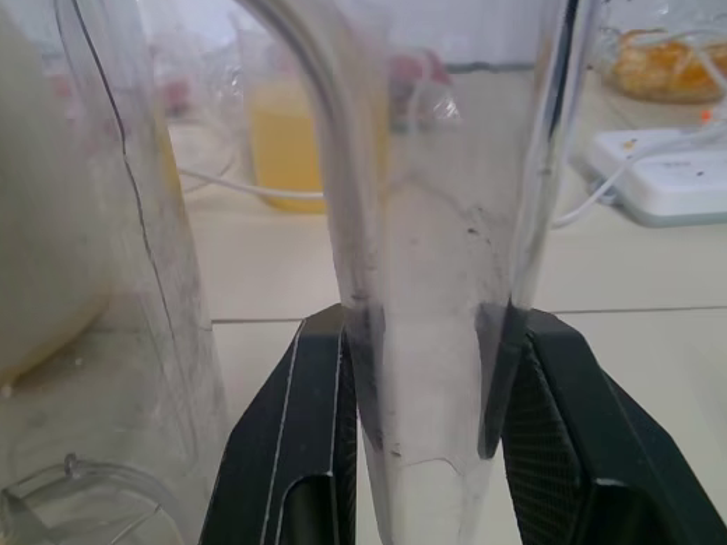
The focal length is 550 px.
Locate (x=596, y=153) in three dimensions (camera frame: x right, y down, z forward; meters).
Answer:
(0.153, -0.079, 0.374)

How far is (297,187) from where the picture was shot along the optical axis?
344 millimetres

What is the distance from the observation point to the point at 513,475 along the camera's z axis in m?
0.08

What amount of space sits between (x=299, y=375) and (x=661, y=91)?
530 mm

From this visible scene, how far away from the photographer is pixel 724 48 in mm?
496

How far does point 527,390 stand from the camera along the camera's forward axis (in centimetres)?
7.2

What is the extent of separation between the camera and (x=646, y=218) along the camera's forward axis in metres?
0.34

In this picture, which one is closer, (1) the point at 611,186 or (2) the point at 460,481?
(2) the point at 460,481

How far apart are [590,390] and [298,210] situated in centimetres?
29.3

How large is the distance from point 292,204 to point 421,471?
276 millimetres

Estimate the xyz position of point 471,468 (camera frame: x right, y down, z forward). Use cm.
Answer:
(1.7, 3.1, 8.9)

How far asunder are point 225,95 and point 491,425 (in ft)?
1.22

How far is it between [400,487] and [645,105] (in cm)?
51.2

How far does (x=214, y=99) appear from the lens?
39.4 cm

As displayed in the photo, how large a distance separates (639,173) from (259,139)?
0.747 feet

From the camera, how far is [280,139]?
32.6 cm

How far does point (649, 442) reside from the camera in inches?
2.50

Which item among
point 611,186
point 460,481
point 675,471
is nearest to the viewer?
point 675,471

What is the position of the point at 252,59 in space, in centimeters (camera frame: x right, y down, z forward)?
(-6.3, -12.1, 31.1)

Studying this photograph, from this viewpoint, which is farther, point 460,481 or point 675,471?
point 460,481

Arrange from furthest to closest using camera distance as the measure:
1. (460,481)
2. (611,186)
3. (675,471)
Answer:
1. (611,186)
2. (460,481)
3. (675,471)

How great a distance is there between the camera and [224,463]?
6.0 centimetres
